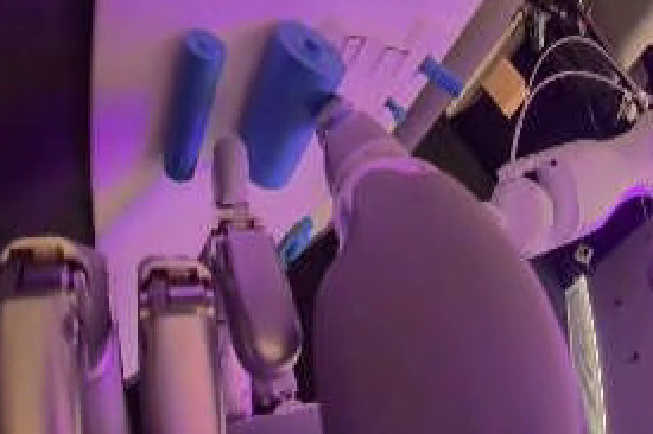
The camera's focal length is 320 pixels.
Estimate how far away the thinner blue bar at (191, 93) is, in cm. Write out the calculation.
Physical span ≈ 4.7 cm
Edges: (172, 178), (206, 33)
Apparent span = √((206 − 172)² + (178 − 33)²) = 149 px
Distance = focal length × physical span ÷ apparent span = 320 × 4.7 ÷ 149 = 10.1 cm
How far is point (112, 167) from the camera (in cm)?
11.0
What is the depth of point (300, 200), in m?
0.327
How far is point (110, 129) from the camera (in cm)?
9.7
